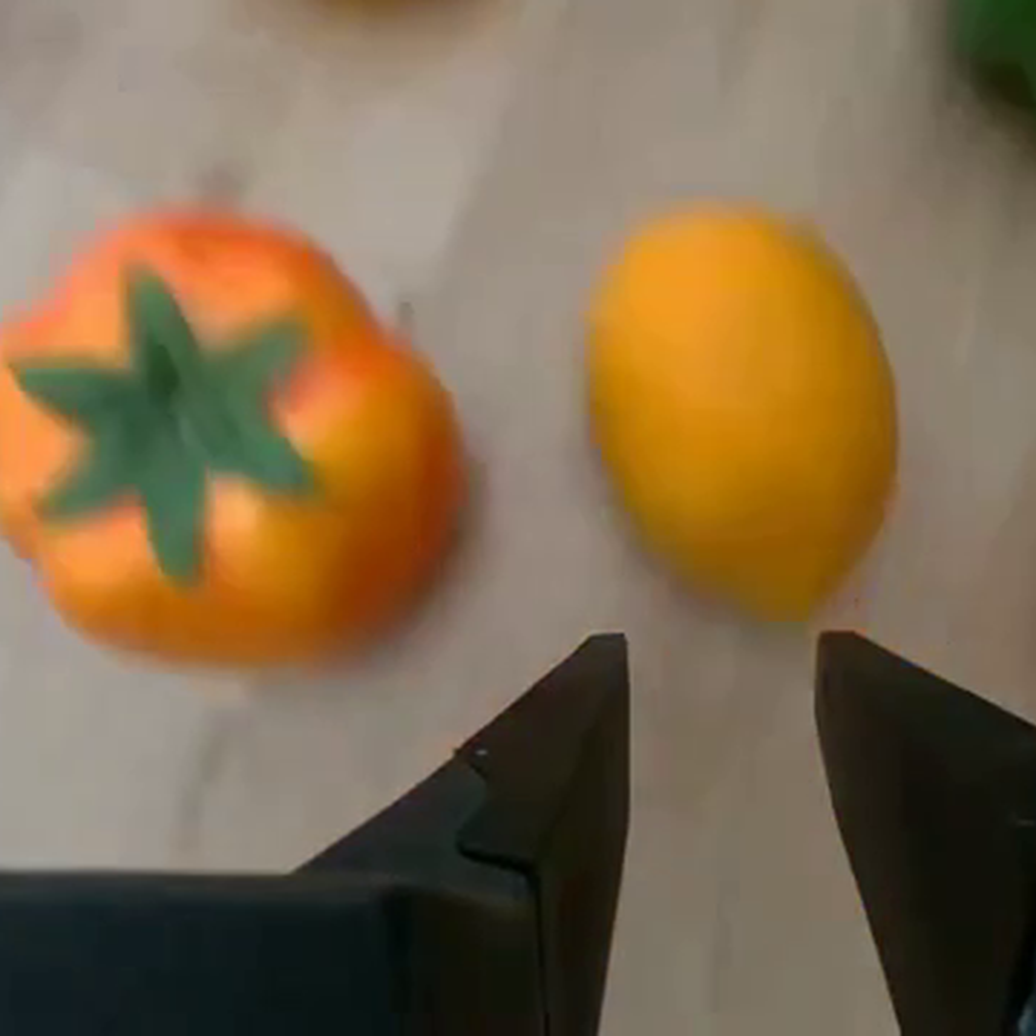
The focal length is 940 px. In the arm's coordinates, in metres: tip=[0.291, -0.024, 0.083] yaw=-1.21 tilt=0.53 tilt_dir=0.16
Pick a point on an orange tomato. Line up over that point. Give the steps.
Orange tomato: pixel (225, 470)
Going straight down, the gripper lands at: (633, 689)
Error right in the image ~ -0.067 m
Error up in the image ~ 0.032 m
Image right, in the arm's axes = (cos(yaw), sin(yaw)) = (cos(-1.21), sin(-1.21)) = (0.353, -0.936)
Image up, in the arm's axes = (-sin(yaw), cos(yaw)) = (0.936, 0.353)
Move = error right * image right + error up * image up = -0.067 * (0.353, -0.936) + 0.032 * (0.936, 0.353) = (0.006, 0.074) m
Goal = tip + move = (0.291, -0.024) + (0.006, 0.074) = (0.297, 0.050) m
Distance to move = sqrt(0.006**2 + 0.074**2) = 0.074 m
Lined up to begin with (within 0.02 m)? 0.074 >= 0.02, so no
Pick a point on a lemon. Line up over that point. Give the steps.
Lemon: pixel (735, 358)
Going straight down, the gripper lands at: (633, 689)
Error right in the image ~ 0.011 m
Error up in the image ~ 0.052 m
Image right, in the arm's axes = (cos(yaw), sin(yaw)) = (cos(-1.21), sin(-1.21)) = (0.353, -0.936)
Image up, in the arm's axes = (-sin(yaw), cos(yaw)) = (0.936, 0.353)
Move = error right * image right + error up * image up = 0.011 * (0.353, -0.936) + 0.052 * (0.936, 0.353) = (0.053, 0.008) m
Goal = tip + move = (0.291, -0.024) + (0.053, 0.008) = (0.344, -0.016) m
Distance to move = sqrt(0.053**2 + 0.008**2) = 0.054 m
Lined up to begin with (within 0.02 m)? 0.054 >= 0.02, so no
